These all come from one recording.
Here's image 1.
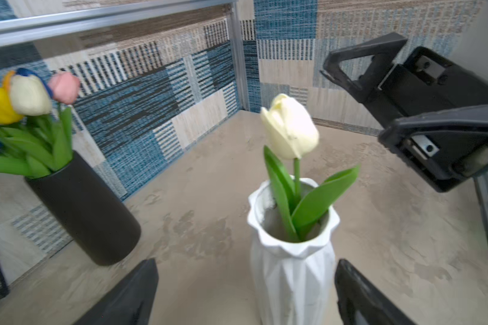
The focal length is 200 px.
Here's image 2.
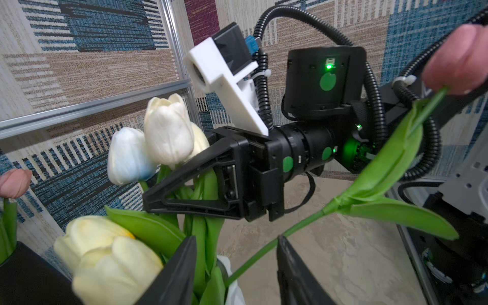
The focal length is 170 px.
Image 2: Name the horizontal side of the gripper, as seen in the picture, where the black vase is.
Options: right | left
left

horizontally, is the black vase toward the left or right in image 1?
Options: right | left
left

